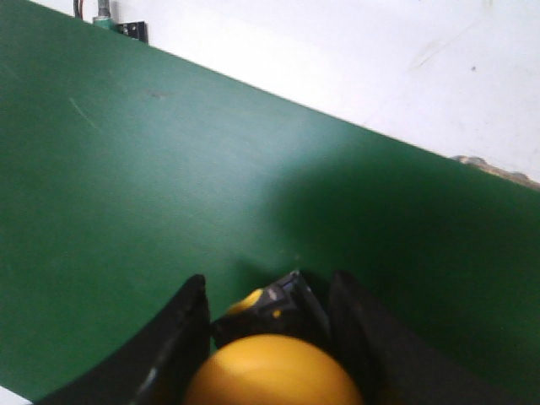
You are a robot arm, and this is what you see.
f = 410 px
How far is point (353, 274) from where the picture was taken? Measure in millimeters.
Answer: Somewhere near 153 mm.
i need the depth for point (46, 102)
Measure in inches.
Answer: 6.6 in.
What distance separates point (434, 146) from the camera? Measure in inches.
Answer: Estimated at 8.5 in.
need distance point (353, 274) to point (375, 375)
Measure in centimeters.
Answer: Roughly 7.9 cm in a straight line.
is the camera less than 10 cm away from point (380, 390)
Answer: Yep
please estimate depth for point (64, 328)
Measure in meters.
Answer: Roughly 0.167 m.
